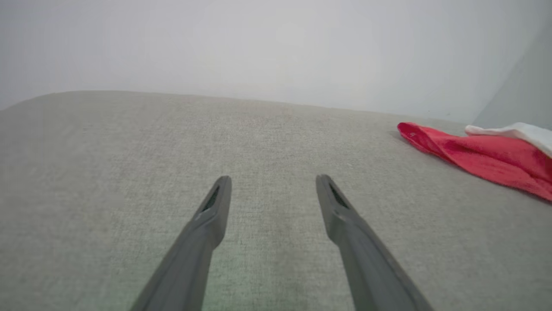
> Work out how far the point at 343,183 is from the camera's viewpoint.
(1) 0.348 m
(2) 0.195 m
2
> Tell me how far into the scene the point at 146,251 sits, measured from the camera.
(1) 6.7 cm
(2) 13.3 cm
2
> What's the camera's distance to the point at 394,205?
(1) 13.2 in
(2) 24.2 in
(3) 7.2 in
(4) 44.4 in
3
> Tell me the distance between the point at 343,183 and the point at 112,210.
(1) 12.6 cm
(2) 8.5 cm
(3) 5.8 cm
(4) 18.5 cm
4
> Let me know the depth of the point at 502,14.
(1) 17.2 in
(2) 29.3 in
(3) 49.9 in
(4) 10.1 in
1
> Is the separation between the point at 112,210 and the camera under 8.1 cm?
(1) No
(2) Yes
1
